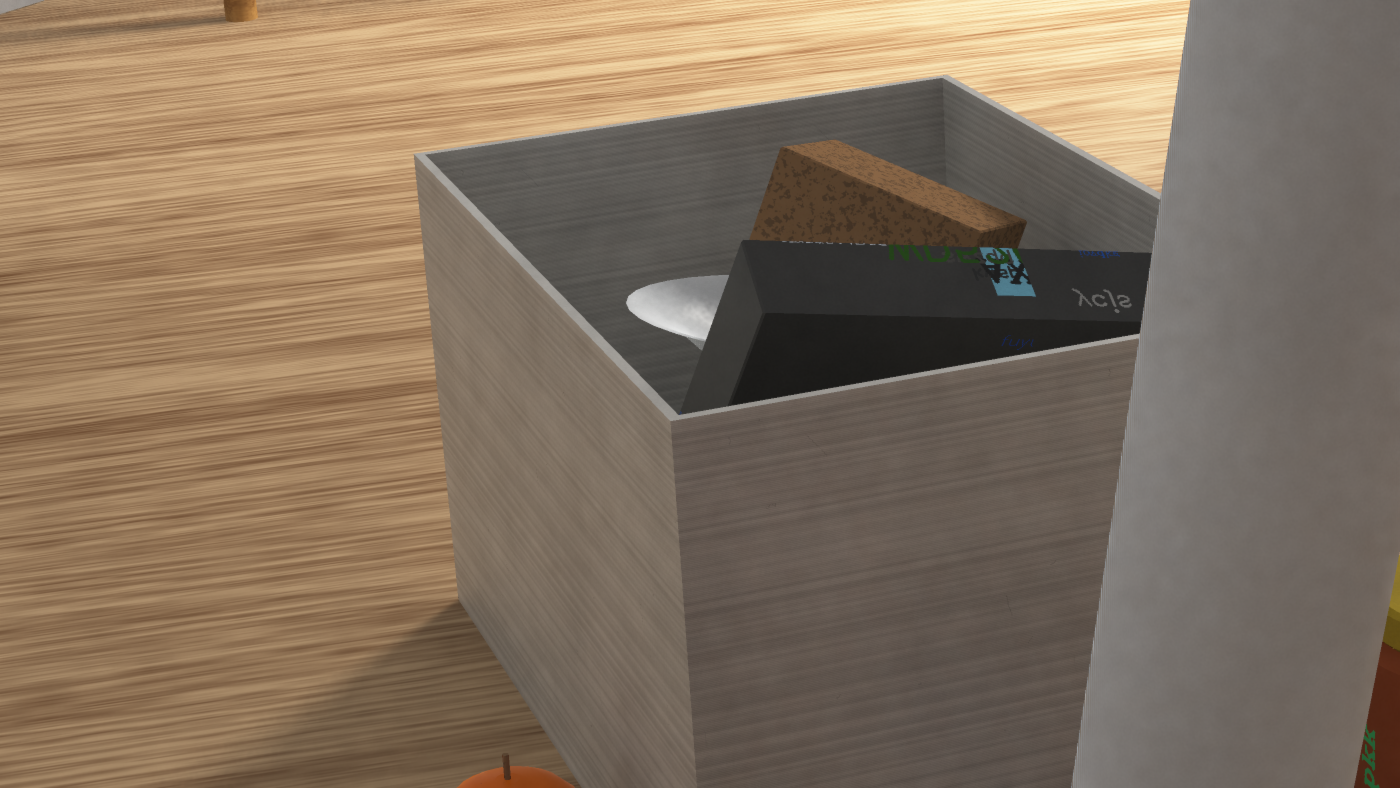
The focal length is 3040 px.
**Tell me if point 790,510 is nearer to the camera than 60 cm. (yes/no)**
No.

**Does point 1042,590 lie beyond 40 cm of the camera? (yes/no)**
Yes.

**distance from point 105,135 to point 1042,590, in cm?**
Just about 136.5 cm.

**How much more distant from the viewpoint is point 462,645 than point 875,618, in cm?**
31.8 cm farther.

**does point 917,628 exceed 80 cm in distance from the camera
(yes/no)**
Yes.

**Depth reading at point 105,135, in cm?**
About 230.7 cm.

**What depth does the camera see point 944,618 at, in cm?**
Roughly 108.9 cm.

